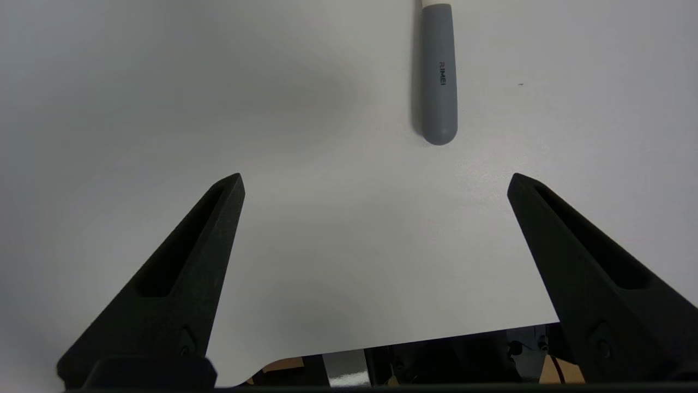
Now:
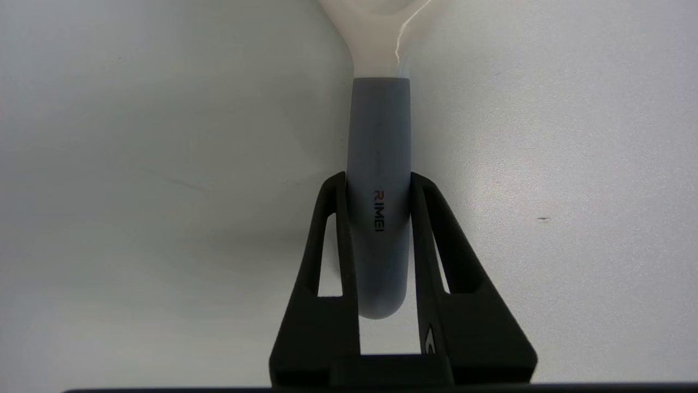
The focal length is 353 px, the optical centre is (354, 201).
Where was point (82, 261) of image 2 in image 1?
[258, 136]
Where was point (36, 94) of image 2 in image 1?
[246, 36]
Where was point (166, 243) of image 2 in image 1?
[308, 121]
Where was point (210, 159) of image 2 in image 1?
[337, 67]
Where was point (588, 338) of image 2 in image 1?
[553, 166]
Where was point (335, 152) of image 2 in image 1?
[405, 58]
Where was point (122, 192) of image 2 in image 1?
[286, 90]
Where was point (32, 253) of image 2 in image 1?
[229, 133]
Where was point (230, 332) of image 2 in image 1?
[342, 179]
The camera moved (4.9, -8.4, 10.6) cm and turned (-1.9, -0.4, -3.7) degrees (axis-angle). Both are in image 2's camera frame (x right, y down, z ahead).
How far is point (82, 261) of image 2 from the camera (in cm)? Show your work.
Same point in image 1: (258, 136)
Lens distortion: small
With the camera's turn undone = (258, 136) rotated by (1.9, 0.4, 3.7) degrees = (265, 118)
Shift in x = 265 - 82 = 183 px
Pixels from centre = 265 - 354 = -89 px
Depth = (focal length * move right - pixels from centre * move ahead) / shift = (353 * 4.9 - (-89) * 10.6) / 183 = (1729.7 - (-943.4)) / 183 = 2673.1 / 183 = 14.6 cm
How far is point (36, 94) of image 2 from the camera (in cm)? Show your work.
Same point in image 1: (246, 36)
Lens distortion: small
With the camera's turn undone = (246, 36) rotated by (1.9, 0.4, 3.7) degrees = (258, 15)
Shift in x = 258 - 36 = 222 px
Pixels from centre = 258 - 354 = -96 px
Depth = (focal length * move right - pixels from centre * move ahead) / shift = (353 * 4.9 - (-96) * 10.6) / 222 = (1729.7 - (-1017.6)) / 222 = 2747.3 / 222 = 12.4 cm
